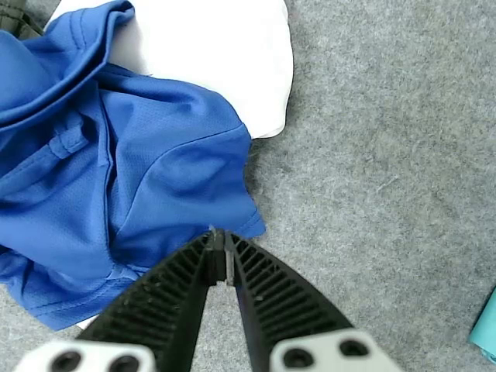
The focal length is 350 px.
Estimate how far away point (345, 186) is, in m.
0.27
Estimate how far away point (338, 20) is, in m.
0.25
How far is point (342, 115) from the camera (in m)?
0.26
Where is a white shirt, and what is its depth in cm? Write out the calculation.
Pixel: (216, 53)
Edges: (127, 68), (292, 68)
Span in pixels = 292 − 127 = 165 px
Real span ≈ 10.1 cm
Distance = focal length × real span / span in pixels = 350 × 10.1 / 165 = 21.4 cm
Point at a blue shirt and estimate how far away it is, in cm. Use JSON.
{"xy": [116, 177], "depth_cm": 18.5}
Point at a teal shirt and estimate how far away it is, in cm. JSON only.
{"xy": [485, 328], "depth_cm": 27.0}
